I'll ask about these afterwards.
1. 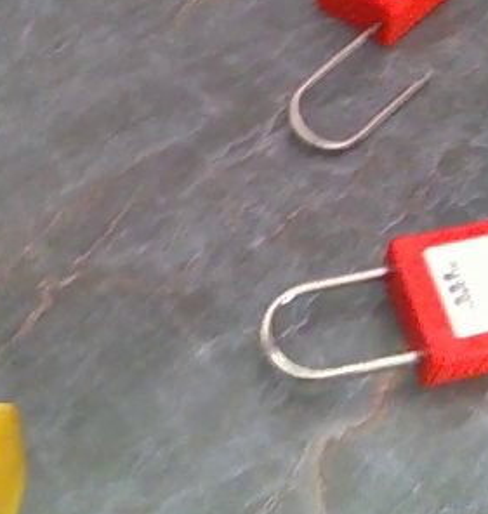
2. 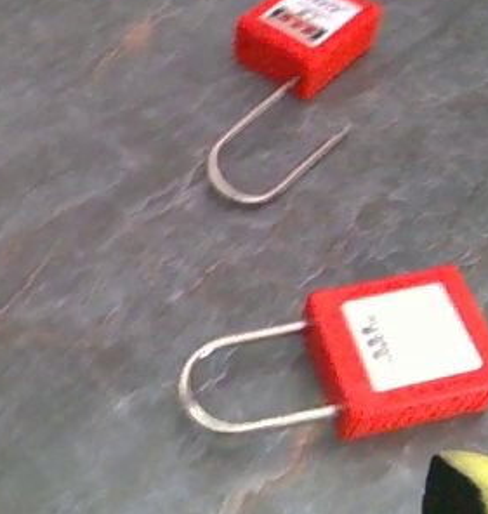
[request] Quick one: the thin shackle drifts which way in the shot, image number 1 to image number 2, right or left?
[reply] Left
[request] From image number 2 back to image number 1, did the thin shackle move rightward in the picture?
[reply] Yes
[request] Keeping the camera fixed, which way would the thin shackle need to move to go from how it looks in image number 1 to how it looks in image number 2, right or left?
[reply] Left
